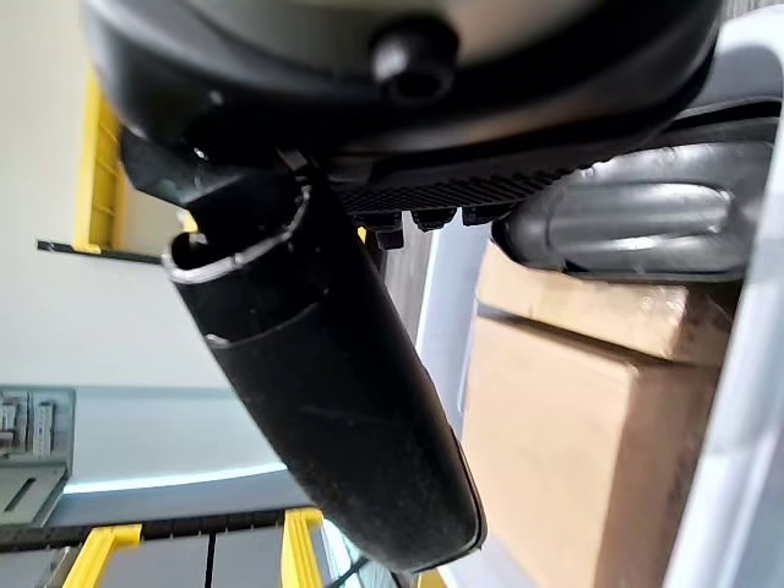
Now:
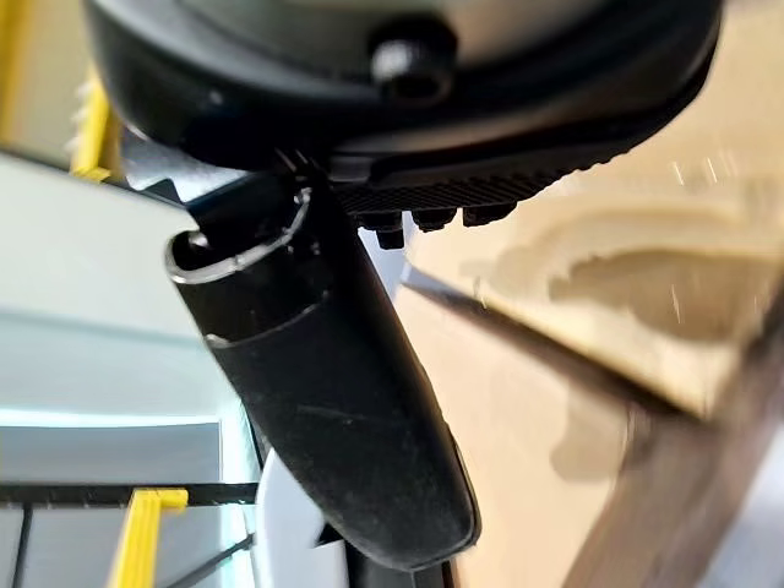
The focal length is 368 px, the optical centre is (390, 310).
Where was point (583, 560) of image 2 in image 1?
[615, 462]
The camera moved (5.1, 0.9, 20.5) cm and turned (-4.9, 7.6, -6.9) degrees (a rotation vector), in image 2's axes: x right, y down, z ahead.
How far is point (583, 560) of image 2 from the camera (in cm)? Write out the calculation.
Match in image 1: (615, 462)
Lens distortion: small
Without the rotation = (615, 462) rotated by (4.9, -7.6, 6.9) degrees = (531, 439)
Parallax in y = 439 − 560 = -121 px
Pixels from centre = 439 − 310 = 129 px
Depth = (focal length × move down − pixels from centre × move ahead) / parallax = (368 × 0.9 − 129 × 20.5) / (-121) = (331.2 − 2644.5) / (-121) = -2313.3 / (-121) = 19.1 cm
